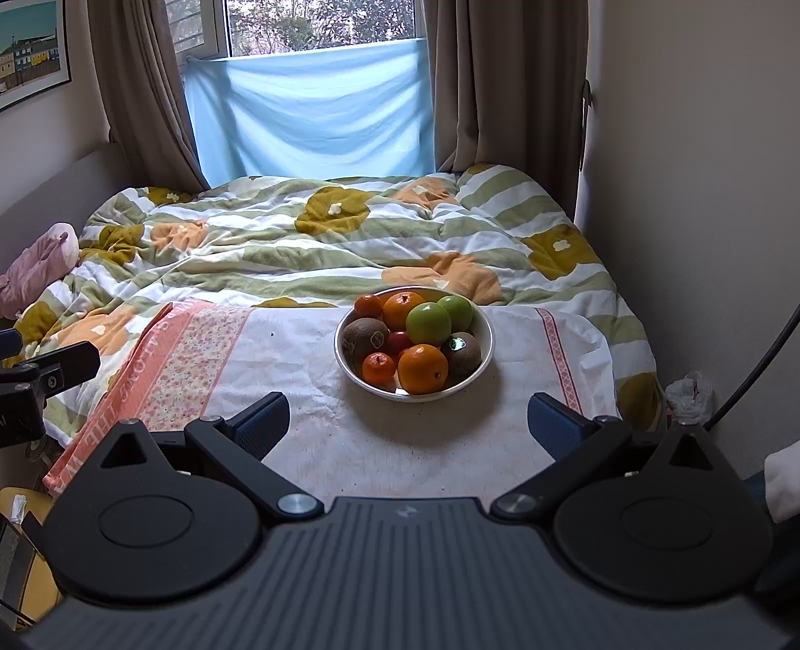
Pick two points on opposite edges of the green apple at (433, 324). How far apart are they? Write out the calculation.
Real span ~ 5.3 cm
Edges: (406, 324), (450, 324)
Span in the image = 450 - 406 = 44 px
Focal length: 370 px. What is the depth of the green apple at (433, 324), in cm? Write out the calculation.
Depth = focal length * real span / span in the image = 370 * 5.3 / 44 = 44.6 cm
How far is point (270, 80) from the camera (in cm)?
138.4
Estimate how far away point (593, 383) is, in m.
0.425
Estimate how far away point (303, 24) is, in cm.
125.6
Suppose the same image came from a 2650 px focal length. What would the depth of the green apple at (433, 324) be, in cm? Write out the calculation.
Depth = focal length * real span / span in the image = 2650 * 5.3 / 44 = 319.2 cm
